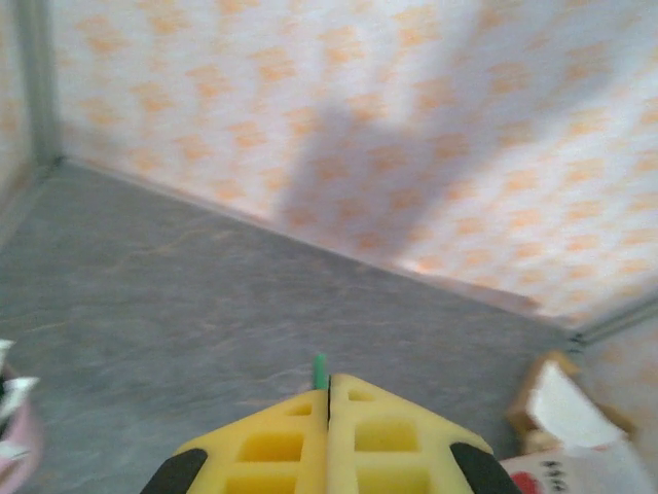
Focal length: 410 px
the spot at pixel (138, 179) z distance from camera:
688 mm
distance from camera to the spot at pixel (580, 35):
482 mm
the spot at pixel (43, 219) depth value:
579 mm
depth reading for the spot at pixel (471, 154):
626 mm
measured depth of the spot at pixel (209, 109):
595 mm
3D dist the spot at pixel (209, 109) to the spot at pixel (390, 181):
306 mm
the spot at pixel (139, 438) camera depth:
480 mm
